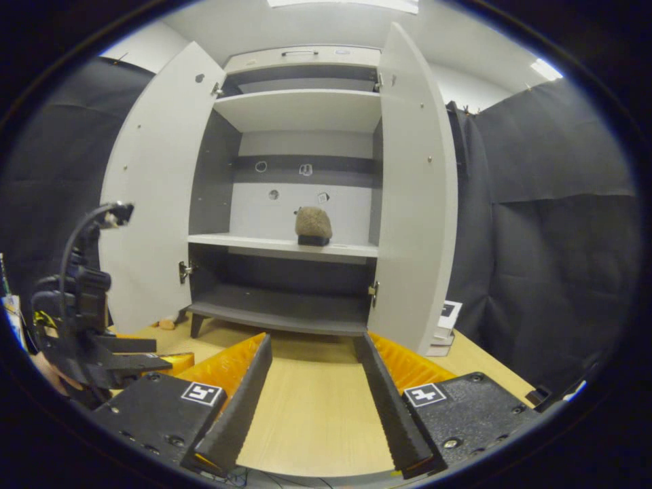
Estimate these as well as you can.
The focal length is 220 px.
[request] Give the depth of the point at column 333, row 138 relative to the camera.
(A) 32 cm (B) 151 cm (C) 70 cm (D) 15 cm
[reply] C
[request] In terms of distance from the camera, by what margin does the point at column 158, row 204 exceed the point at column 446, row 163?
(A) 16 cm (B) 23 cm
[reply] A
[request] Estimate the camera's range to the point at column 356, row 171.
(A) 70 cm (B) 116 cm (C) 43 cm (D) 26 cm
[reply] A
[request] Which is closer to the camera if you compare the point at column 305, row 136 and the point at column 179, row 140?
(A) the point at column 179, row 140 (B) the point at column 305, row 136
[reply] A
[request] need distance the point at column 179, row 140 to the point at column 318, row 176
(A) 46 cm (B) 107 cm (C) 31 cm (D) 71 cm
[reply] A
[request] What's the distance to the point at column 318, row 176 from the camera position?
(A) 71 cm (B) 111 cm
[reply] A
